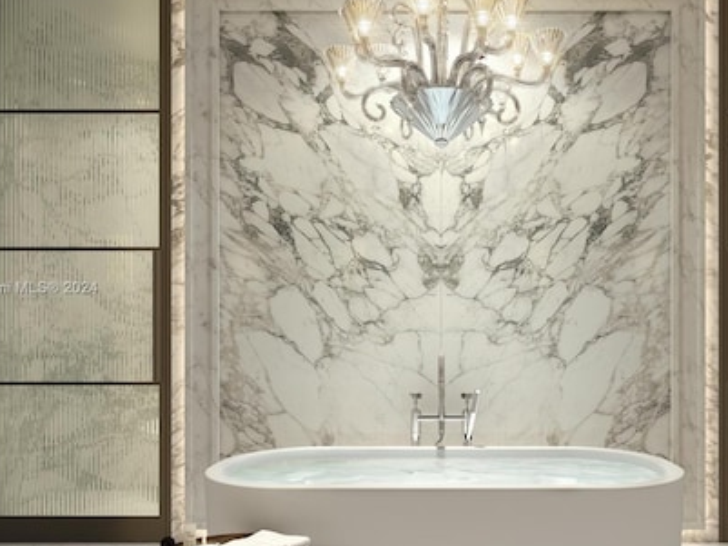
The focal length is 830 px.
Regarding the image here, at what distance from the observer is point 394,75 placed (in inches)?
165

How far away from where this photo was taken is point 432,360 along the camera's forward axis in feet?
13.6

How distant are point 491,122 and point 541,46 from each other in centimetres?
94

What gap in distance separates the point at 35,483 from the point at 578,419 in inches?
107

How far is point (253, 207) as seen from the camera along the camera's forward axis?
14.0ft

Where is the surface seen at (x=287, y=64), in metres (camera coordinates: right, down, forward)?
(-0.38, -1.05, 4.26)

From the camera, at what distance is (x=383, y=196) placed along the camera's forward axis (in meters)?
4.19

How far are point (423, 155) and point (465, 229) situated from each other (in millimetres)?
427

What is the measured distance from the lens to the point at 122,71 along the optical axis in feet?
14.1

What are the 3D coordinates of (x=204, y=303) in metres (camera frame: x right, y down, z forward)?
(-0.79, 0.16, 4.26)

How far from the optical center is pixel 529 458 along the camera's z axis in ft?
12.4

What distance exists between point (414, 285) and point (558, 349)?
786 millimetres

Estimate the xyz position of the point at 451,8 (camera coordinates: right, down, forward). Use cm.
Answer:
(43, -131, 412)

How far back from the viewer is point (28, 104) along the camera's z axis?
4.34 m

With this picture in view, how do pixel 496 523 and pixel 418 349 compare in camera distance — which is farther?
pixel 418 349

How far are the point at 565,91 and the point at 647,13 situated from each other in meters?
0.57

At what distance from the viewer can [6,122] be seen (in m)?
4.34

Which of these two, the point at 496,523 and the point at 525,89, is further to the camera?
the point at 525,89

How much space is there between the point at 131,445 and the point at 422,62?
7.84ft

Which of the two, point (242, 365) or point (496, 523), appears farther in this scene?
point (242, 365)

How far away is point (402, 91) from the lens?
3.47 m
